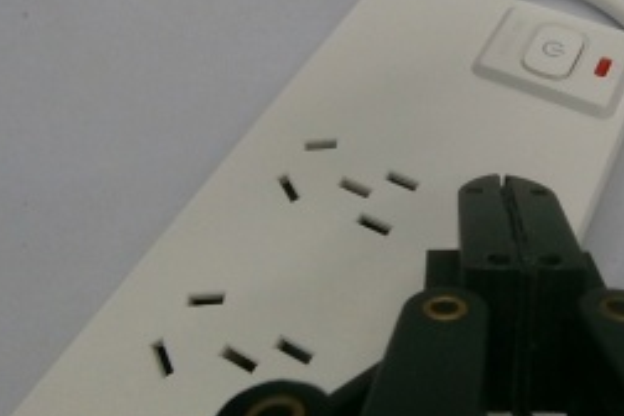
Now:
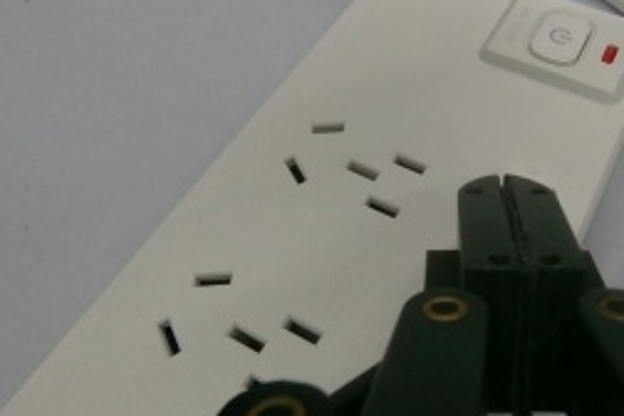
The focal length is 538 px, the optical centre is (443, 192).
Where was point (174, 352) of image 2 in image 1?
[167, 373]
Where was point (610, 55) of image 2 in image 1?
[603, 68]
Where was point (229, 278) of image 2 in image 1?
[221, 298]
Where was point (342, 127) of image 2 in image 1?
[335, 144]
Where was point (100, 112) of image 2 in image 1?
[98, 128]
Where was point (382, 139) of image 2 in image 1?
[374, 156]
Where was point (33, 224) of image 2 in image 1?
[31, 240]
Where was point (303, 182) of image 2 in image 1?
[296, 199]
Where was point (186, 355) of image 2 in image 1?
[179, 376]
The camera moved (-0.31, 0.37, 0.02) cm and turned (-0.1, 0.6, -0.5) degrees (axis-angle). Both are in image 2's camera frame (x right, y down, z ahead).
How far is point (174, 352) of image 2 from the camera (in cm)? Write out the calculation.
Same point in image 1: (167, 373)
Lens distortion: small
Without the rotation = (167, 373) rotated by (0.1, -0.6, 0.5) degrees = (158, 370)
Shift in y = 370 − 352 = 18 px
Pixels from centre = 370 − 192 = 178 px
Depth = (focal length × move down − pixels from centre × move ahead) ÷ shift = (538 × 0.37 − 178 × 0.02) ÷ 18 = (199.06 − 3.56) ÷ 18 = 195.5 ÷ 18 = 10.9 cm
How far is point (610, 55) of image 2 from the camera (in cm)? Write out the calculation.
Same point in image 1: (603, 68)
Lens distortion: small
Without the rotation = (603, 68) rotated by (0.1, -0.6, 0.5) degrees = (598, 69)
Shift in y = 69 − 55 = 14 px
Pixels from centre = 69 − 192 = -123 px
Depth = (focal length × move down − pixels from centre × move ahead) ÷ shift = (538 × 0.37 − (-123) × 0.02) ÷ 14 = (199.06 − (-2.46)) ÷ 14 = 201.52 ÷ 14 = 14.4 cm
